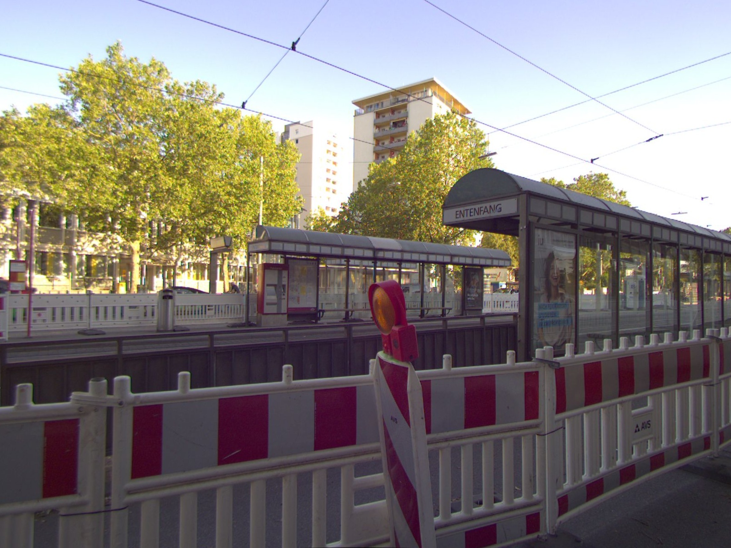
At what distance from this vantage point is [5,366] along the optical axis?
24.9 feet

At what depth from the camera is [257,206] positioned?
37.8 m

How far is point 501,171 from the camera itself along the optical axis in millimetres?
6794

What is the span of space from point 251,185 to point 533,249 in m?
29.4

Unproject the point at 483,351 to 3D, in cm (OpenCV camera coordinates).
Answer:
(154, 98, 591)

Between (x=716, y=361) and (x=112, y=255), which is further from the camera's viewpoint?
(x=112, y=255)

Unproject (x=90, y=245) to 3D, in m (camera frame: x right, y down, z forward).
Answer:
(-23.47, -2.33, 38.05)

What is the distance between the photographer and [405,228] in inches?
1981

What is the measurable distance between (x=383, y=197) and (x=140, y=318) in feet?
151

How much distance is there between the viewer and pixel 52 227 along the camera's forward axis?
35.6m

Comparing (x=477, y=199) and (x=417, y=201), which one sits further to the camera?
(x=417, y=201)

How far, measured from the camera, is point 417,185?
1664 inches

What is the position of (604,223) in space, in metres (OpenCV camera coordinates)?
(4.16, -0.84, 7.89)

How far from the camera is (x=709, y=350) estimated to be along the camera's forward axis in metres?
3.71

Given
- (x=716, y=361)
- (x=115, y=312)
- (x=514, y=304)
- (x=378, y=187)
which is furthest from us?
(x=378, y=187)

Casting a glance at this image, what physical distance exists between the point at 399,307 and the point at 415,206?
25.5 meters

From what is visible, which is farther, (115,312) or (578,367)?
(115,312)

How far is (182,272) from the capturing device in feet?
153

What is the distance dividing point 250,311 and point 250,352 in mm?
5709

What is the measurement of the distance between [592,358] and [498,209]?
3.56 meters

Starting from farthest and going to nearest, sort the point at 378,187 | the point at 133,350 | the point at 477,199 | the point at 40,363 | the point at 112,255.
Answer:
1. the point at 378,187
2. the point at 112,255
3. the point at 133,350
4. the point at 40,363
5. the point at 477,199

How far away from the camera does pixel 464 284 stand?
20.9m

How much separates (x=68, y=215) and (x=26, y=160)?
11903 millimetres
